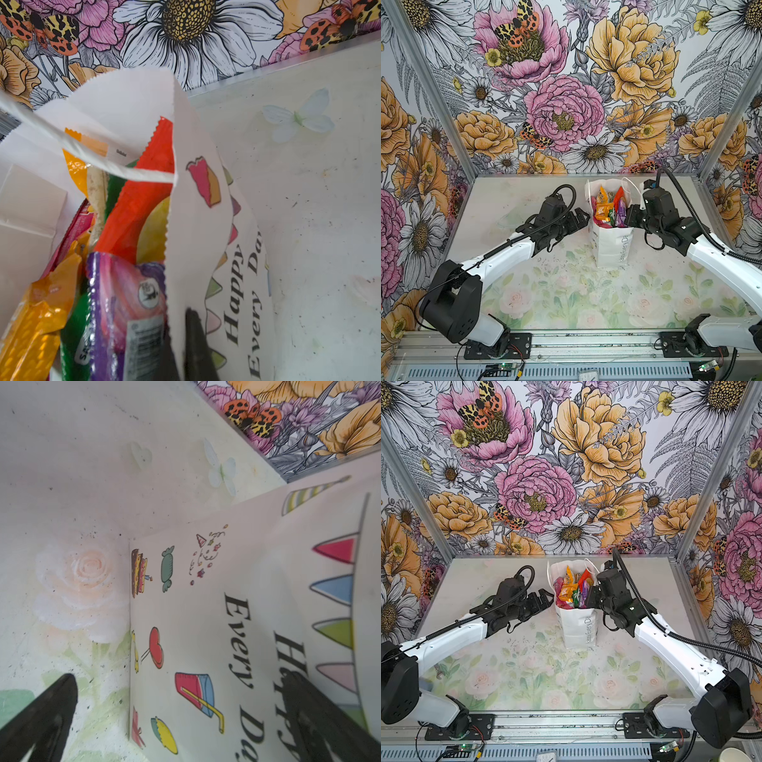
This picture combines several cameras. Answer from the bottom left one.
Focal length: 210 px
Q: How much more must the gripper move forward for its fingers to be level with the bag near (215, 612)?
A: ~4.6 centimetres
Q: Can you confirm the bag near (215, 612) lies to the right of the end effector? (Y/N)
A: Y
